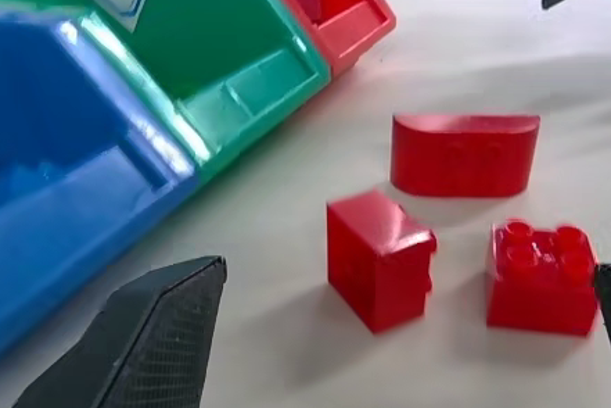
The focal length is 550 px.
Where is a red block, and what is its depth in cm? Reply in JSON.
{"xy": [380, 253], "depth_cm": 15.4}
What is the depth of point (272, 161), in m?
0.264
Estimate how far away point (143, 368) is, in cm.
6.6
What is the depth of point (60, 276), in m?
0.141
